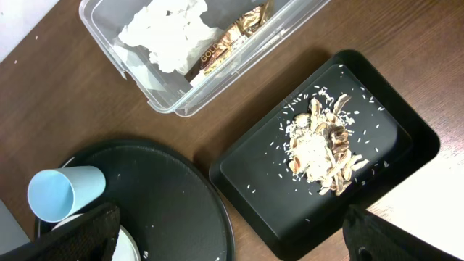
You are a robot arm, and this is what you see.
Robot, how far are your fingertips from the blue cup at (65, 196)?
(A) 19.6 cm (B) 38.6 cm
(B)
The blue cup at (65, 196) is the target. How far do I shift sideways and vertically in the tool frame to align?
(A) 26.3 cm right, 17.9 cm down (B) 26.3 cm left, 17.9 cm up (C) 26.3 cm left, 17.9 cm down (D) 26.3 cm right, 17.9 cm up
(C)
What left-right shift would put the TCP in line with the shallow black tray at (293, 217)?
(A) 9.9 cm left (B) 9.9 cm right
(B)
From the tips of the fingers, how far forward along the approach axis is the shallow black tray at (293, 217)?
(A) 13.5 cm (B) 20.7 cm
(B)
